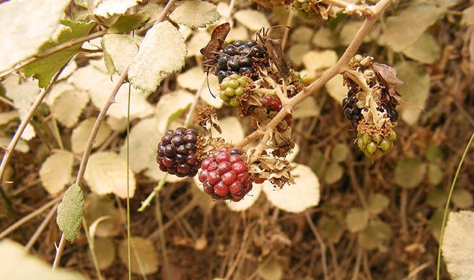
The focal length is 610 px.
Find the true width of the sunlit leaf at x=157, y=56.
It's about 0.013 metres across.
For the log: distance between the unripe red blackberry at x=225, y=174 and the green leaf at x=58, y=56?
approx 0.065 metres
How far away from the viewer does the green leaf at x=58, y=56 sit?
Maybe 0.187 metres.
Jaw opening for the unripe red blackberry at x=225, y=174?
Close to 0.015 metres.
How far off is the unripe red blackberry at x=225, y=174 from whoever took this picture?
It's 0.165 metres away.
